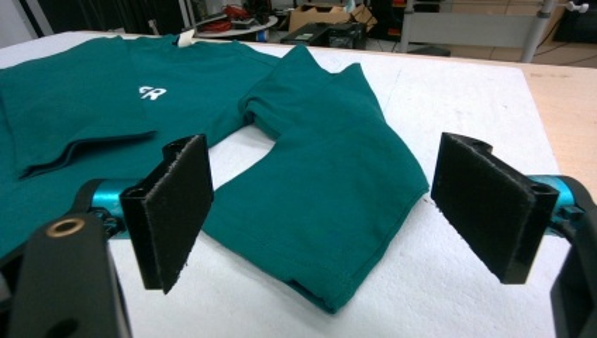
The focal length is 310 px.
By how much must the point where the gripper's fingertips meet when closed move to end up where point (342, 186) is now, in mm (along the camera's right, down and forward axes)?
(18, 4, 75)

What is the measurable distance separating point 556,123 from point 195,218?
0.987ft

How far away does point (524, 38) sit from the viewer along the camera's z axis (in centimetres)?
148.2

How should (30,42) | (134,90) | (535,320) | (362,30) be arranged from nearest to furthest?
(535,320), (134,90), (30,42), (362,30)

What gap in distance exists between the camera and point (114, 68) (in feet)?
1.29

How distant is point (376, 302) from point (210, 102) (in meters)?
0.25

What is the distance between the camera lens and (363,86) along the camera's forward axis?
267 millimetres

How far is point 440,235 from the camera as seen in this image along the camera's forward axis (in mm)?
160

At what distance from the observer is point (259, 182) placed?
0.663ft

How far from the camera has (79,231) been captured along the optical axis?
0.199 ft

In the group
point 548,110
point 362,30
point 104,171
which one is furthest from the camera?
point 362,30

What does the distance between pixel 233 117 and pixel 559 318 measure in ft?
0.83

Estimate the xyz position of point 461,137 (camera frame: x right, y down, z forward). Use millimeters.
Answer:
(53, -10, 99)

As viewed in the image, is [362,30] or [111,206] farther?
[362,30]

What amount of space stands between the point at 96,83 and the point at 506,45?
182.1cm

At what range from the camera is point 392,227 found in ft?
0.51

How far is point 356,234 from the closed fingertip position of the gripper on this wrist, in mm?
58

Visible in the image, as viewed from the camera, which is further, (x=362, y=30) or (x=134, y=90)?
(x=362, y=30)

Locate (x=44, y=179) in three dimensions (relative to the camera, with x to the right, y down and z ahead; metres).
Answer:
(-0.177, 0.008, 0.211)

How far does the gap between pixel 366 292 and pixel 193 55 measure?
15.17 inches

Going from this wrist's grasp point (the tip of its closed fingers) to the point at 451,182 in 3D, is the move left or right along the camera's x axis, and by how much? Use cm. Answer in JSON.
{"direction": "right", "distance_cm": 4.1}

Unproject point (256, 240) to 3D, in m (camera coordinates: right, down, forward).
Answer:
(-0.022, 0.038, 0.163)

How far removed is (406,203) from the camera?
6.38 inches

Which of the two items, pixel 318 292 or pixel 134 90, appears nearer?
pixel 318 292

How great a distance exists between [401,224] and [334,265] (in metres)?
0.04

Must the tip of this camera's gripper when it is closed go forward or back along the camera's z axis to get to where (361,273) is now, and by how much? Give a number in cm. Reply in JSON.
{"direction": "forward", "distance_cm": 2.9}

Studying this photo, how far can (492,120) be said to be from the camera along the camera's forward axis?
253 millimetres
